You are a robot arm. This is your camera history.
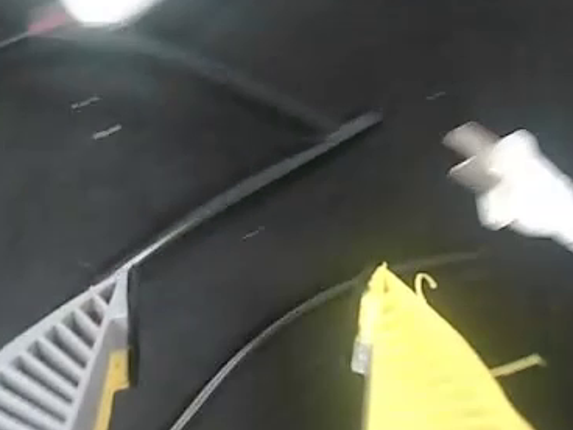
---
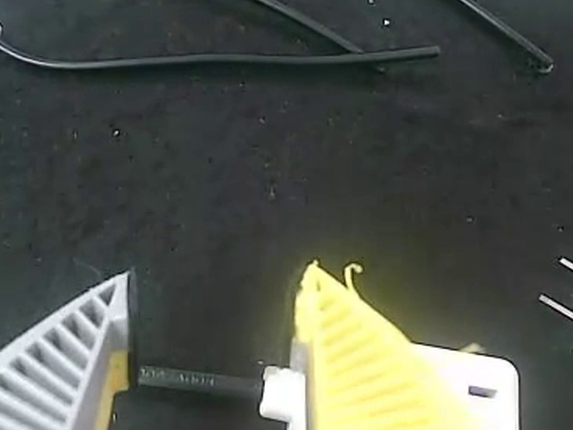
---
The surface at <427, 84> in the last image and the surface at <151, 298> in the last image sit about 4.1 inches from each other.
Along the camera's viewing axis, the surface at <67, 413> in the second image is 3.4 inches out.
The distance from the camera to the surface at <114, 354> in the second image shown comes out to 4.1 inches.
